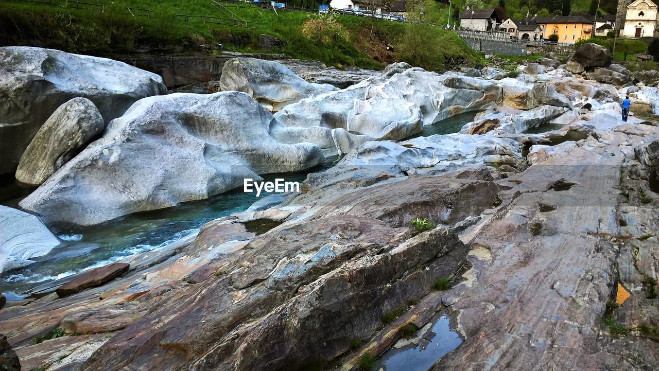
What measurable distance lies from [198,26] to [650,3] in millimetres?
83578

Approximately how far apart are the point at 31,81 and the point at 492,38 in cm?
7865

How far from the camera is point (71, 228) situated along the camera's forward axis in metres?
13.4

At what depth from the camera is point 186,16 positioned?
3894 centimetres

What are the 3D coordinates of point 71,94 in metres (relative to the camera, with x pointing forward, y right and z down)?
(17.19, -10.30, -3.64)

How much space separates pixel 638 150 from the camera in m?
16.7

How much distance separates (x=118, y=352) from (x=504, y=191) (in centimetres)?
1035

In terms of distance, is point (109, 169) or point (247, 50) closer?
point (109, 169)

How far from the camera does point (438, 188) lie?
10.7 metres

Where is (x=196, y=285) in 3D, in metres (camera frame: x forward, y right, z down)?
(6.98, -2.16, 1.62)

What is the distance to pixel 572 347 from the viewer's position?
5641mm

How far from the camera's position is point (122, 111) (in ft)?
61.7

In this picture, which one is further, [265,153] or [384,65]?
[384,65]

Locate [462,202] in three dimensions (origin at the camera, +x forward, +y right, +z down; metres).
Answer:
(10.44, 3.23, 0.42)

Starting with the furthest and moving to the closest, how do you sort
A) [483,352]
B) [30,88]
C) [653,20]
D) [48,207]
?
[653,20]
[30,88]
[48,207]
[483,352]

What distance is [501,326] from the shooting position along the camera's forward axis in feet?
20.0

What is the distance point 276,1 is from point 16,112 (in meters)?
52.9

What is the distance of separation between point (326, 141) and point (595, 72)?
42353 mm

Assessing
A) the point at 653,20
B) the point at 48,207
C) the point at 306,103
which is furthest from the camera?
the point at 653,20

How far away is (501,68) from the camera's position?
5934 cm

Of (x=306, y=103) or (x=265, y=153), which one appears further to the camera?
(x=306, y=103)

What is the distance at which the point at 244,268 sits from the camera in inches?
261

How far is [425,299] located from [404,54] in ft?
167
